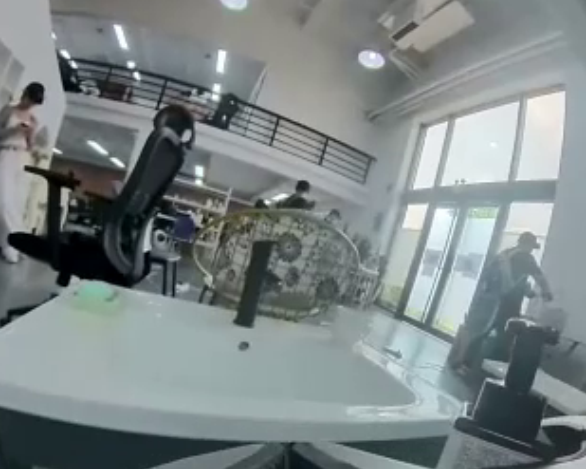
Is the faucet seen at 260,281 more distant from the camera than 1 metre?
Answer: No.
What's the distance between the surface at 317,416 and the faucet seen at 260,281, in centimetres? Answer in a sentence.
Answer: In the real scene, the surface at 317,416 and the faucet seen at 260,281 are separated by 33.6 centimetres, point to point.
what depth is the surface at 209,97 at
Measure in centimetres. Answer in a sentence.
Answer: The distance between the lens and the surface at 209,97 is 595.1 centimetres.
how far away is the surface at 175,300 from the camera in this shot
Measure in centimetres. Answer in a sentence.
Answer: The camera is separated from the surface at 175,300 by 58.7 centimetres.
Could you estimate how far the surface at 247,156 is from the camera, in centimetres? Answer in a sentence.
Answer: The surface at 247,156 appears at a camera distance of 587.0 centimetres.
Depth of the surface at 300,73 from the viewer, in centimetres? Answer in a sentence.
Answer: The estimated depth of the surface at 300,73 from the camera is 596.9 centimetres.
